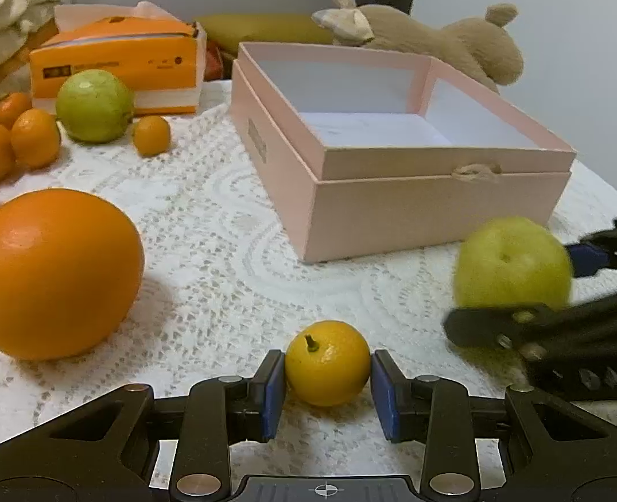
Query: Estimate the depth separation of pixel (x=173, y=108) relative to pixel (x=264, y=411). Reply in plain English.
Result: by 243 mm
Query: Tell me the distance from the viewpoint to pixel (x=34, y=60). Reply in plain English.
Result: Somewhere near 294 mm.
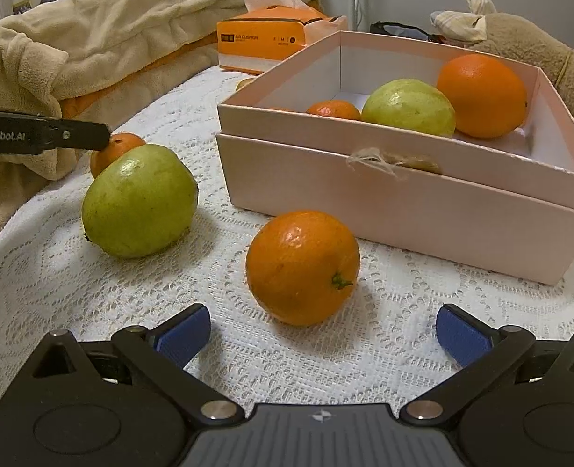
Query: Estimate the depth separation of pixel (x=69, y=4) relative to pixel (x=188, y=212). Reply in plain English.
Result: by 108 mm
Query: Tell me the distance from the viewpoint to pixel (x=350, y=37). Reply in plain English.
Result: Somewhere near 287 mm.
